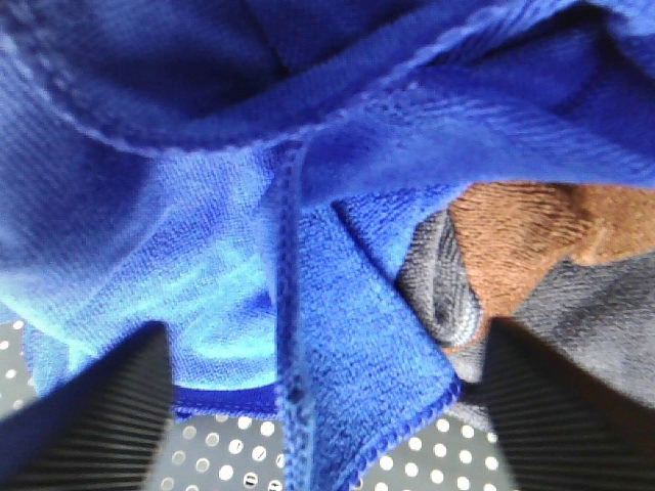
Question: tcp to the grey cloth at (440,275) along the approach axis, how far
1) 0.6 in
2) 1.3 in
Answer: 2) 1.3 in

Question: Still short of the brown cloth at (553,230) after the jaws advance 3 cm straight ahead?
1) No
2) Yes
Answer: 1) No

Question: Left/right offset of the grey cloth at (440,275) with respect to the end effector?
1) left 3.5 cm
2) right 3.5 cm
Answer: 2) right 3.5 cm

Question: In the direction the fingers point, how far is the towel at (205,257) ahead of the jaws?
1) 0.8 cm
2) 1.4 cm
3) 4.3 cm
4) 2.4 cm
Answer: 3) 4.3 cm

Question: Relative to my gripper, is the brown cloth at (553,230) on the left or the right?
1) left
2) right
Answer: 2) right

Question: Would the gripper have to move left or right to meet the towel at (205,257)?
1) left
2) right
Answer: 1) left

